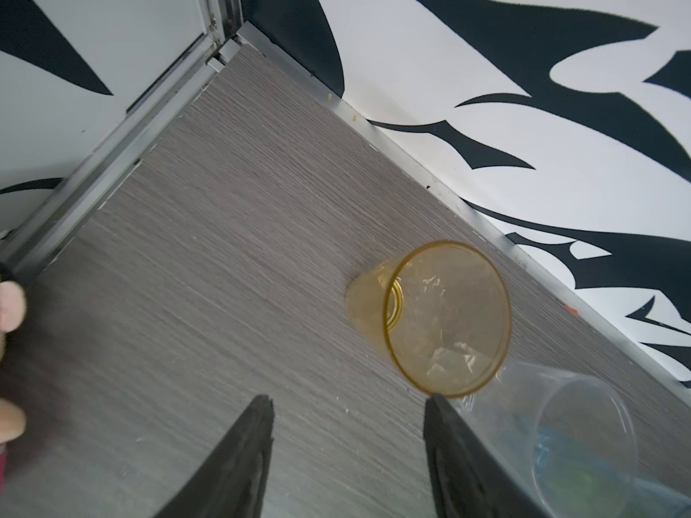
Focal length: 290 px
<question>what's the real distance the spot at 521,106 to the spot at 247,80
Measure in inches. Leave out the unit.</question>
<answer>10.4</answer>
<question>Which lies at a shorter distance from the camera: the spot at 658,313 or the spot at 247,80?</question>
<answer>spot at 247,80</answer>
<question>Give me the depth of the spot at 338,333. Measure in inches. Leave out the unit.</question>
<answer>11.6</answer>
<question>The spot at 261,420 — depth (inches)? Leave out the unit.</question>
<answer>3.4</answer>
